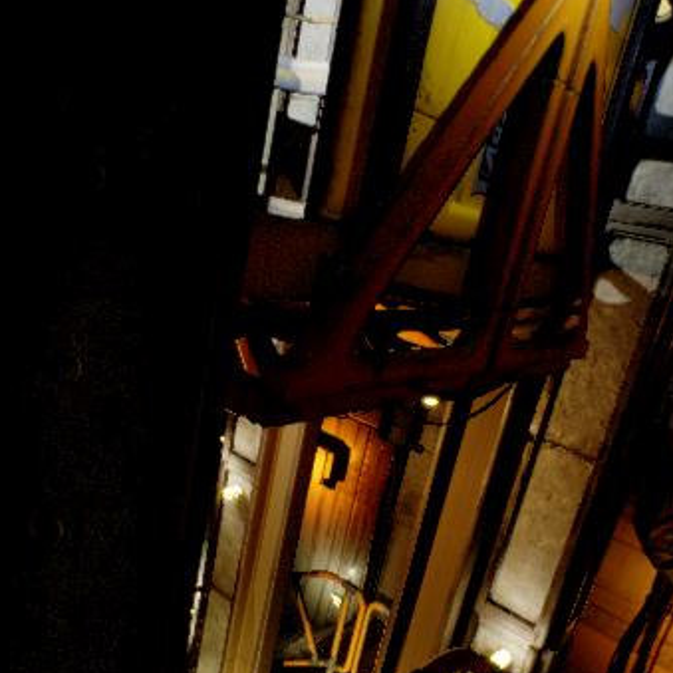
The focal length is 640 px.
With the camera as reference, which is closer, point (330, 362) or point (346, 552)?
point (330, 362)

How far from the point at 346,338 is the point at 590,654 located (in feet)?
21.9

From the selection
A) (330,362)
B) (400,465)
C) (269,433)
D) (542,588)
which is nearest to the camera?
(330,362)

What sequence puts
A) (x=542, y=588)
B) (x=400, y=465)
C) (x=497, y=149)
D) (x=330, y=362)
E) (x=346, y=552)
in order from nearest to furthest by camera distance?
(x=330, y=362) → (x=497, y=149) → (x=542, y=588) → (x=400, y=465) → (x=346, y=552)

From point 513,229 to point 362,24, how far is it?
101cm

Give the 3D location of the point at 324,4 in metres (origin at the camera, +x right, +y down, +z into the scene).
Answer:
(-0.09, -2.69, 5.64)

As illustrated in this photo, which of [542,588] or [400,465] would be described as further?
[400,465]

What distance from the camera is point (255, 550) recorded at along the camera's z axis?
20.5 ft

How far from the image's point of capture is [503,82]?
2.14 m

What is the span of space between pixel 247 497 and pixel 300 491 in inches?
35.0

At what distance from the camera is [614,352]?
13.6 feet

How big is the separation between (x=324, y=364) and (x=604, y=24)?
1.79 meters

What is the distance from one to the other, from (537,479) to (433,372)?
2.56 metres

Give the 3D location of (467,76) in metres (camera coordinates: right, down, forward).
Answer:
(0.44, -0.85, 2.25)

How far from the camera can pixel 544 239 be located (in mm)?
3134

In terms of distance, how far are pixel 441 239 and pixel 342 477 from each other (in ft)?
22.9

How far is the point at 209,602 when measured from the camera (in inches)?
272

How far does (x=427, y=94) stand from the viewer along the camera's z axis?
212 cm

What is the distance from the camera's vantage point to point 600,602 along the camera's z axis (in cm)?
667

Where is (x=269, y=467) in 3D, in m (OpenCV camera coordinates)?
(-0.65, 1.30, 6.05)

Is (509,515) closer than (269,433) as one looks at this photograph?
Yes

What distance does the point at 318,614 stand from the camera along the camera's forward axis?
30.6 ft

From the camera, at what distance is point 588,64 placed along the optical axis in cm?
256
